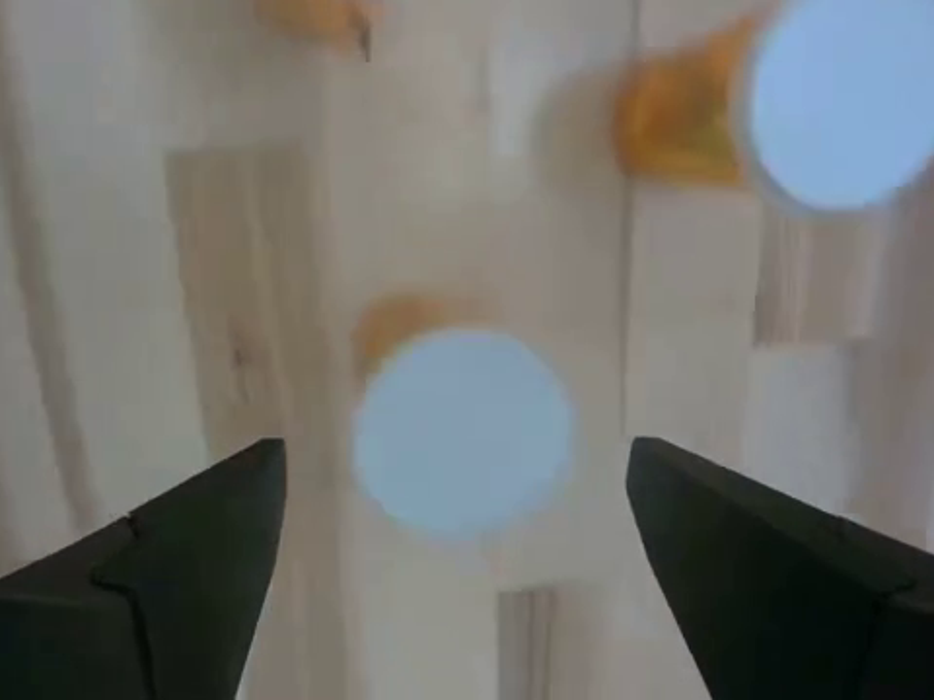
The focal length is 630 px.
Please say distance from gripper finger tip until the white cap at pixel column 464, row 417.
About 20 mm from the white cap at pixel column 464, row 417.
